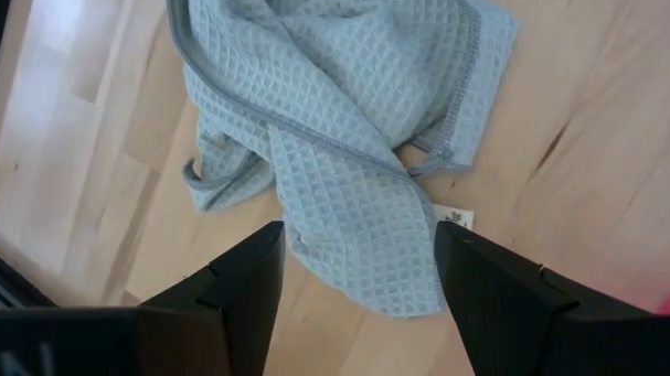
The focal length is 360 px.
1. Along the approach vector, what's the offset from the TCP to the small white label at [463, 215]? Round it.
around 10 cm
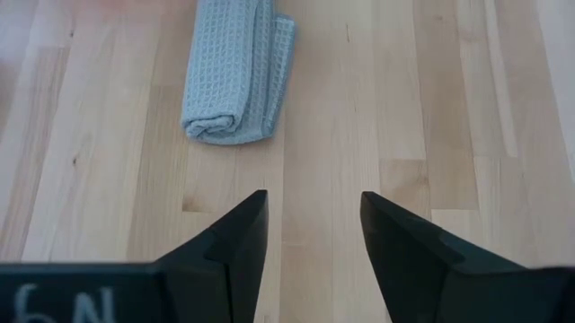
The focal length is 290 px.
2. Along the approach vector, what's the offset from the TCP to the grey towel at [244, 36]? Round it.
around 20 cm
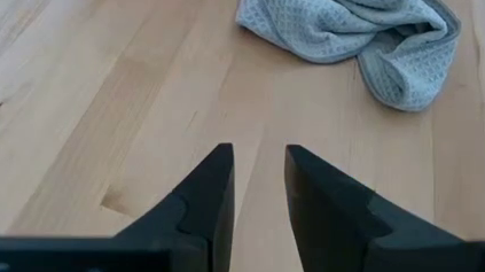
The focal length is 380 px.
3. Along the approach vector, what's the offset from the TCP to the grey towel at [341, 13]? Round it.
around 27 cm
